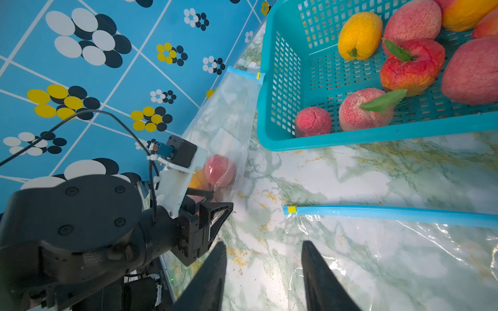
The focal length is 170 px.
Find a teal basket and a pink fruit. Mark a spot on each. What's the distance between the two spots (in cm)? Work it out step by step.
Teal basket: at (310, 77), depth ~ 35.4 cm
Pink fruit: at (313, 121), depth ~ 25.5 cm
Gap across the image ~ 10.3 cm
Depth gap = 35.4 - 25.5 = 9.9 cm
Straight-line distance = sqrt(gap across the image**2 + depth gap**2) = sqrt(10.3**2 + 9.9**2) = 14.3 cm
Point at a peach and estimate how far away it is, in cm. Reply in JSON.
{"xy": [415, 21], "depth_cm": 22.8}
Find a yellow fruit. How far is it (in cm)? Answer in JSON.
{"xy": [360, 36], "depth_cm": 26.8}
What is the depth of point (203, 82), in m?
0.522
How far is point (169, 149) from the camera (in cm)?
22.4
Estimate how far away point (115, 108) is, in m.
0.422
